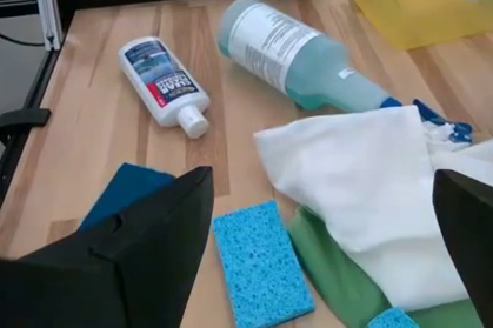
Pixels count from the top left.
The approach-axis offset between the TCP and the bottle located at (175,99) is 0.33m.
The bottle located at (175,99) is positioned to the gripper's left.
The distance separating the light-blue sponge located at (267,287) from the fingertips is 0.24m.
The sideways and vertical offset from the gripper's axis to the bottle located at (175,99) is 0.14m left and 0.08m down.
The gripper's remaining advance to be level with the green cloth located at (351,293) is 0.15m.
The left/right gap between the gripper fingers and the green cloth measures 0.04m right.
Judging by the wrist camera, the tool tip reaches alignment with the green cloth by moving down.
